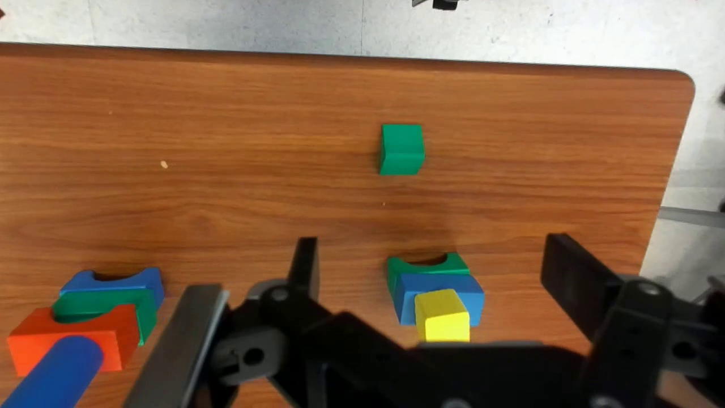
Judging by eye, the yellow block located at (x=443, y=317) is 27.7 centimetres from the camera.
Of the point at (x=533, y=205) and the point at (x=558, y=41), the one in front from the camera's view is the point at (x=533, y=205).
Looking through the camera, the point at (x=222, y=242) is about 33.8 centimetres away.
The camera sees the point at (x=576, y=316) at a depth of 13.9 centimetres.
